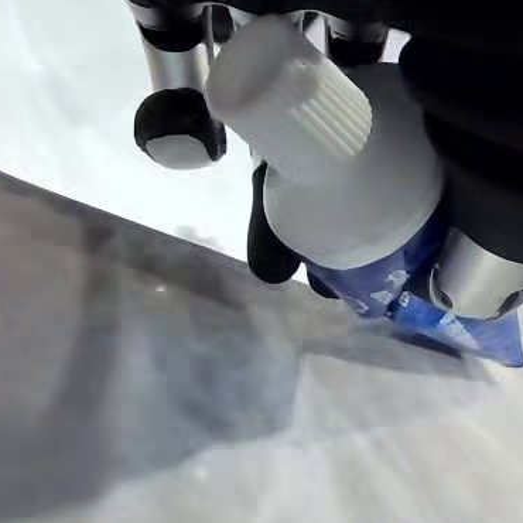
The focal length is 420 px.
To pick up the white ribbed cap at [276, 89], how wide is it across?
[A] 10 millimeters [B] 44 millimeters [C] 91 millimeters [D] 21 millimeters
D
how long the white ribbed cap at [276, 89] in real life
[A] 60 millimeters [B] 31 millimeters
B
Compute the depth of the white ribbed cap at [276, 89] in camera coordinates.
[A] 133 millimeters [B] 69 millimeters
B
